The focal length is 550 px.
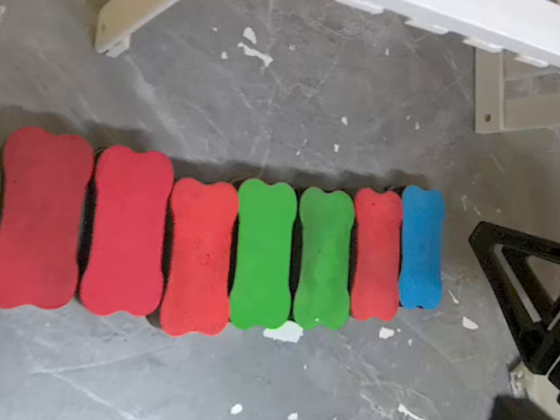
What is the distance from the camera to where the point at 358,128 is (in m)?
0.355

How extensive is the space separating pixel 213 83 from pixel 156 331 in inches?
4.93

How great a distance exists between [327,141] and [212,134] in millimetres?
81

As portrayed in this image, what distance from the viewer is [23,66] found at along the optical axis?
238mm

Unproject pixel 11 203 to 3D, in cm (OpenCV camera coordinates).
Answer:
(-11.3, -0.3, 22.1)

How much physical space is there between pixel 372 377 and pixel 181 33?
227 mm

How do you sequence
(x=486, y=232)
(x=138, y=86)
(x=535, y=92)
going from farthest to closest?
(x=535, y=92) → (x=486, y=232) → (x=138, y=86)

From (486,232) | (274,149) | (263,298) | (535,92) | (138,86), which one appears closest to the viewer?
(138,86)

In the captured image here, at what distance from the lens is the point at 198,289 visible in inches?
10.62

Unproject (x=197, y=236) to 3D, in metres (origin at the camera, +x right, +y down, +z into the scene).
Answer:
(-0.042, 0.011, 0.269)

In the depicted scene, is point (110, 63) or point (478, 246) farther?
point (478, 246)

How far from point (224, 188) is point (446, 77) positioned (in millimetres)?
210

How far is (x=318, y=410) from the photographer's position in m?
0.340

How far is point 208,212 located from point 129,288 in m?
0.051

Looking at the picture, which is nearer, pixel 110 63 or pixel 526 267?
pixel 110 63

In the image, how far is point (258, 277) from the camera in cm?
29.2

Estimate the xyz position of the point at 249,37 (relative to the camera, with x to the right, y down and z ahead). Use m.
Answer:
(-0.019, -0.094, 0.307)

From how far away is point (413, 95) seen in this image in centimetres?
38.4

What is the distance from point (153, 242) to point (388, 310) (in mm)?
154

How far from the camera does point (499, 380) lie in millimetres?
433

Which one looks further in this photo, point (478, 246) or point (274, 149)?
point (478, 246)

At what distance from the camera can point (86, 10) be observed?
0.830 ft

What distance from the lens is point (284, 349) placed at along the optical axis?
32.6cm
